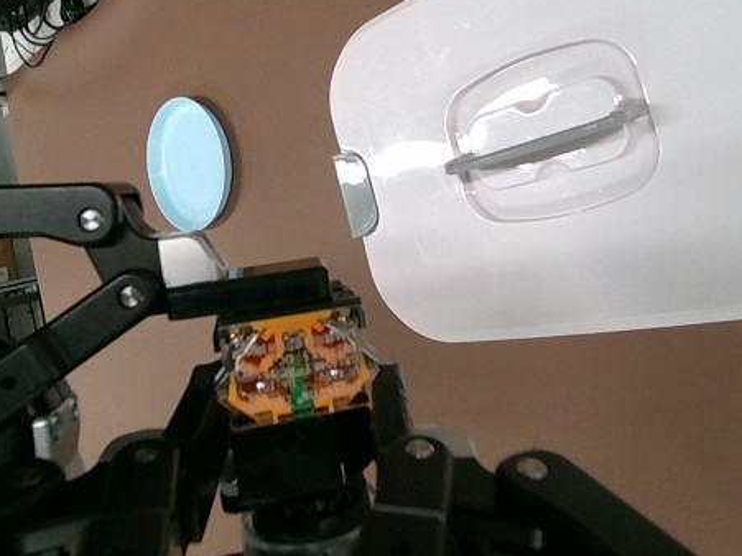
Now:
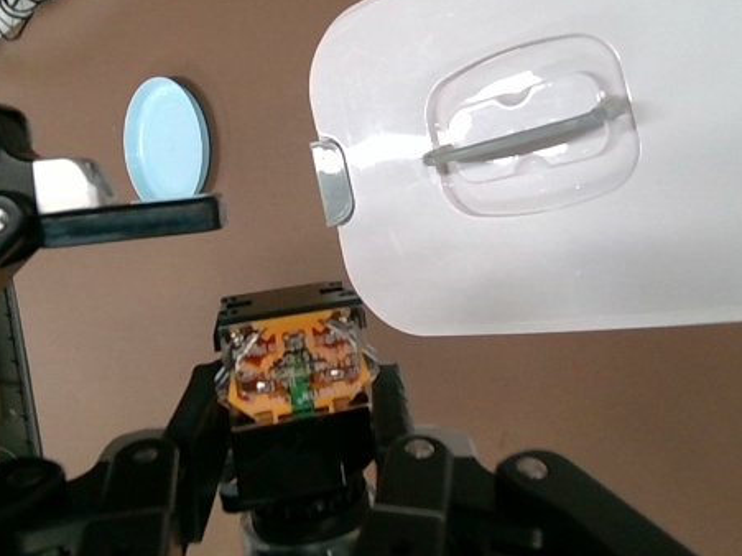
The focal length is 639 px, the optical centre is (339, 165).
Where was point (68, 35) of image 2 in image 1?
[88, 60]
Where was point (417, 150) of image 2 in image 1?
[438, 159]
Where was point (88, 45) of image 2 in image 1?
[108, 68]
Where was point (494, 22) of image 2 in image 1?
[509, 31]
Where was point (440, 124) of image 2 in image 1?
[460, 133]
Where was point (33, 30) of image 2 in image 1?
[55, 56]
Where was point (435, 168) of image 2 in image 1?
[457, 176]
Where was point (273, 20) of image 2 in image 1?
[290, 37]
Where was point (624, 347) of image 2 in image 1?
[653, 348]
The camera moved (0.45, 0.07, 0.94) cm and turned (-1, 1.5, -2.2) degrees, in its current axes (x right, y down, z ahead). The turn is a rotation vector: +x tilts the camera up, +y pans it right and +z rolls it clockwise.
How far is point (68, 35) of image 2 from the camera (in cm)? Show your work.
In image 1: (88, 60)
Lens distortion: small
Corrected for the turn = (88, 60) rotated by (1, -1.5, 2.2) degrees = (72, 37)
Shift in x = 72 - 68 = 4 px, too small to triangulate
Depth ≈ 102.9 cm
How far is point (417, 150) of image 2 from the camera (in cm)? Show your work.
In image 1: (438, 159)
Lens distortion: small
Corrected for the turn = (438, 159) rotated by (1, -1.5, 2.2) degrees = (421, 151)
Shift in x = 421 - 417 = 4 px, too small to triangulate
Depth ≈ 42.4 cm
